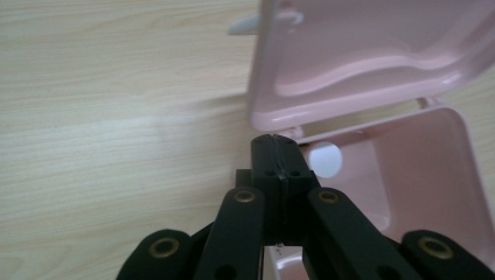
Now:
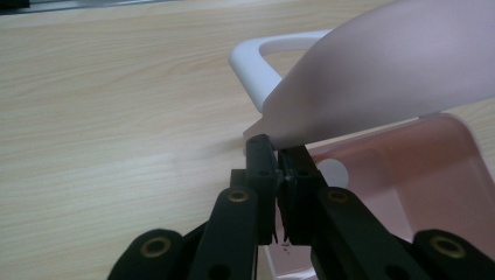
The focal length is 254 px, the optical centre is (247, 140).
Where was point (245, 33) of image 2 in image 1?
out of view
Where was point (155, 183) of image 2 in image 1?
[137, 148]
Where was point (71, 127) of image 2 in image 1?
[37, 81]
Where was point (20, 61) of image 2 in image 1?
out of view
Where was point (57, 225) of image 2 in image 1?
[25, 190]
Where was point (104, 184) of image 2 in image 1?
[78, 147]
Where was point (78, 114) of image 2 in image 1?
[45, 66]
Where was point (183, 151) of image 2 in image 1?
[168, 115]
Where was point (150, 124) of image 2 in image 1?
[130, 83]
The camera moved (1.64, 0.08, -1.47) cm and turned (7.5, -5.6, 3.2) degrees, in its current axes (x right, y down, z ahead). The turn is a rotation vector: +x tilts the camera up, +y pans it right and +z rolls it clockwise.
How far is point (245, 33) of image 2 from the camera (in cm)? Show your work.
In image 1: out of view, so can't triangulate
Depth ≈ 37.1 cm
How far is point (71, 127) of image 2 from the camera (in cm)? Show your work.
In image 1: (37, 81)
Lens distortion: small
Without the rotation = (37, 81) rotated by (-7.5, 5.6, -3.2) degrees = (77, 128)
Shift in x = 77 − 71 = 6 px, too small to triangulate
Depth ≈ 30.7 cm
